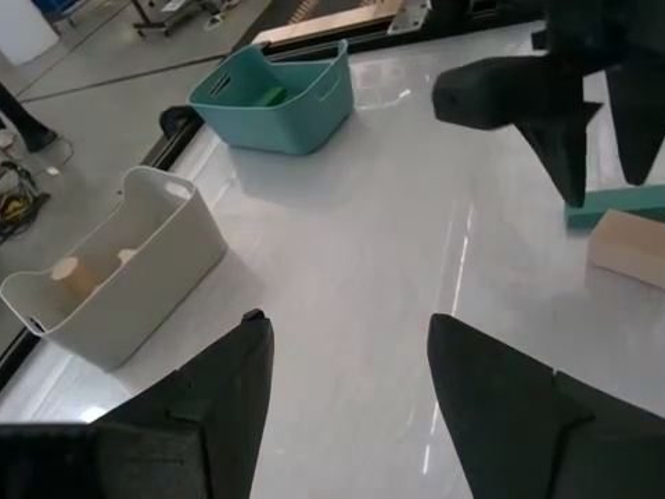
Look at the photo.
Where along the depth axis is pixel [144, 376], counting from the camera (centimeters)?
Somewhere near 40.5 cm.
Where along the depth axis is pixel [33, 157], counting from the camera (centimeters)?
Somewhere near 330.3 cm.
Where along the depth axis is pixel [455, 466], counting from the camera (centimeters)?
Somewhere near 27.7 cm.
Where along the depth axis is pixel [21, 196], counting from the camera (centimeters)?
Somewhere near 282.3 cm.
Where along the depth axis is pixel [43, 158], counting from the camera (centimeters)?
Somewhere near 322.5 cm.
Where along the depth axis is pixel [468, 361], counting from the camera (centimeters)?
Somewhere near 8.5 cm.
